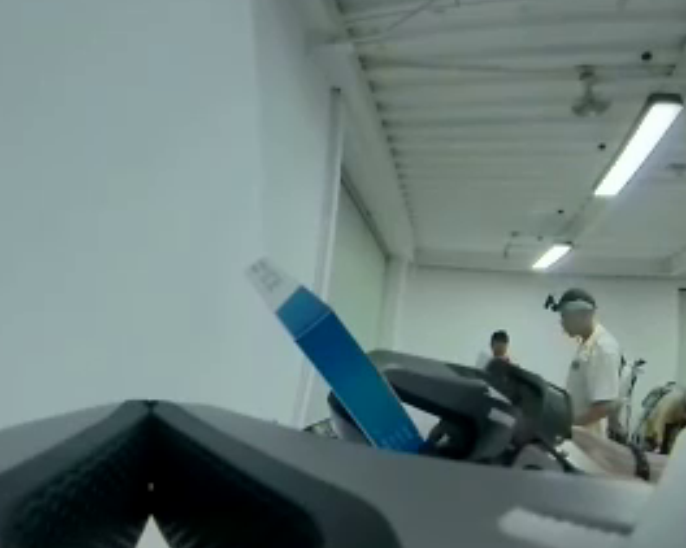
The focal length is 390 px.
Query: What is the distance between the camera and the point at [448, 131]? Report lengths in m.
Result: around 3.058 metres
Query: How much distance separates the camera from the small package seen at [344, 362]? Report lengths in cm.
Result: around 18.1 centimetres
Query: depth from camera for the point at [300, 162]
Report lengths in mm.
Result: around 1648 millimetres
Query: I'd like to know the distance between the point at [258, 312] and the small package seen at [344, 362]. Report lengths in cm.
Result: around 119.1 centimetres
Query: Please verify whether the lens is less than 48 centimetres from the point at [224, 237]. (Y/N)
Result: N
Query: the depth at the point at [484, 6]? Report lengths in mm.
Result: around 1839 millimetres
